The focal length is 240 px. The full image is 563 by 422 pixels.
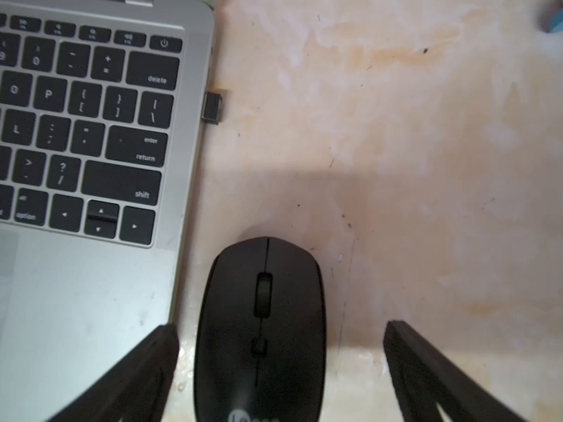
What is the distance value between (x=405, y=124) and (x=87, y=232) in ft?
0.565

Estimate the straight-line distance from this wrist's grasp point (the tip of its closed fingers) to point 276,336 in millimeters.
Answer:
3

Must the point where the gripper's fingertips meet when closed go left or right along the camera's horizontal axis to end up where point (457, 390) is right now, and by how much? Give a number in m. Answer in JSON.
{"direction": "right", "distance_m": 0.050}

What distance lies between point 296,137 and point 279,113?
0.015 meters

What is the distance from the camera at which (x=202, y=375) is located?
96mm

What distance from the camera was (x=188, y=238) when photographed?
0.126 m

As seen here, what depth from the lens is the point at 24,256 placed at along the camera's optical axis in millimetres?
119

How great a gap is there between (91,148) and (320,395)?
0.152m

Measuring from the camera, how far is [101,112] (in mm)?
119

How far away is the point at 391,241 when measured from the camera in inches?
4.90

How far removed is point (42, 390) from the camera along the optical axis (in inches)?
4.64

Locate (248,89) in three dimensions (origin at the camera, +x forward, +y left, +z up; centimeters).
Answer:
(12.7, 1.8, 6.2)

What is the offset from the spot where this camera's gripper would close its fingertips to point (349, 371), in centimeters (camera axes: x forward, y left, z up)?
(2.8, -3.6, -2.8)

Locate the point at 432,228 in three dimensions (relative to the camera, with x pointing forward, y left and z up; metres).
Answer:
(0.124, -0.079, -0.008)

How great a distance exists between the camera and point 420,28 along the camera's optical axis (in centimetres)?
12.6

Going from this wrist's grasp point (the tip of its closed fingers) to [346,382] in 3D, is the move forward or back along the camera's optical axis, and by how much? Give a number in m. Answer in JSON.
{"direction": "forward", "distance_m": 0.028}

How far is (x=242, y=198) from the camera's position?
126mm

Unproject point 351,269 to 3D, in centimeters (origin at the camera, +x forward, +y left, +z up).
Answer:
(12.5, -3.7, -2.8)

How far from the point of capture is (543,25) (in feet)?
0.408

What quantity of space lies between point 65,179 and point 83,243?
0.106 ft

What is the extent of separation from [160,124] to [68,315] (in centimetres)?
10.2

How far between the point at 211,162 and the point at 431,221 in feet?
0.392
